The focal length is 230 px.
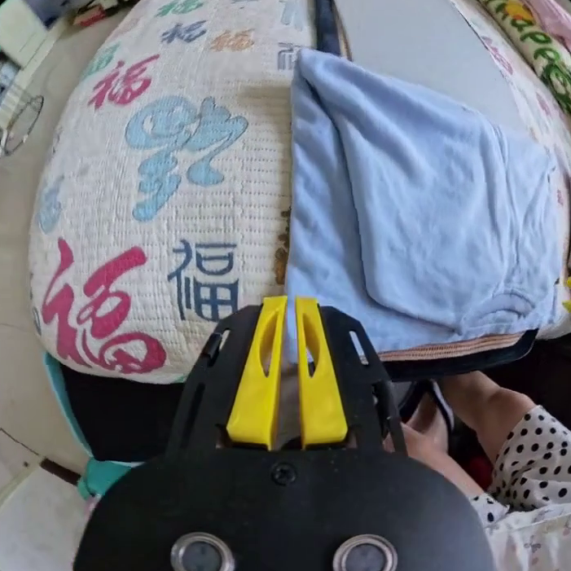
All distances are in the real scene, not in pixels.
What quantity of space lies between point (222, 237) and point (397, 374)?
0.29 meters

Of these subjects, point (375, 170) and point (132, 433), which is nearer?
point (375, 170)

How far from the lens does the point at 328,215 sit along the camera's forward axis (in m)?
0.24

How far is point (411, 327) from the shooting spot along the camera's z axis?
25.4 cm

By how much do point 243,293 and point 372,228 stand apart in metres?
0.16

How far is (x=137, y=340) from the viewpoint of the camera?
0.24 metres

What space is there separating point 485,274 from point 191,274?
39.9 cm

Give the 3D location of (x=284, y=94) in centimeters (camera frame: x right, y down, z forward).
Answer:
(-0.3, -25.6, 24.4)

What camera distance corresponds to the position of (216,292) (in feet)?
0.80

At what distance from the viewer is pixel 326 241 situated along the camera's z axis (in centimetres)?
24.2

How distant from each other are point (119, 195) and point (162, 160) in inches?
2.64

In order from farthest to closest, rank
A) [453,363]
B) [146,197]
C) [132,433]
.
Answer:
[132,433] → [453,363] → [146,197]

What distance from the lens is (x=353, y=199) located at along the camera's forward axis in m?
0.24

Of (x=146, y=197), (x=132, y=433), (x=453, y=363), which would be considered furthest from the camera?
(x=132, y=433)

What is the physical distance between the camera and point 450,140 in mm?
246

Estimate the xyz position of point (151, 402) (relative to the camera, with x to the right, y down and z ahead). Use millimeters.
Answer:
(-284, 242, 393)

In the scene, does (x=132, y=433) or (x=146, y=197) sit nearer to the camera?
(x=146, y=197)

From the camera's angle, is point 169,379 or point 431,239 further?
point 169,379

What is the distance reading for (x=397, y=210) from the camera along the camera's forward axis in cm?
24.4

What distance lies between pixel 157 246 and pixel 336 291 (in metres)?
0.21

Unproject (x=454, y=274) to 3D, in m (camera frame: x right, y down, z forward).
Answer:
(0.223, -0.016, 0.254)

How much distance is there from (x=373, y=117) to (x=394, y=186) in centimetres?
9.9

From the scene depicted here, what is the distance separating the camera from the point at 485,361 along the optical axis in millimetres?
300
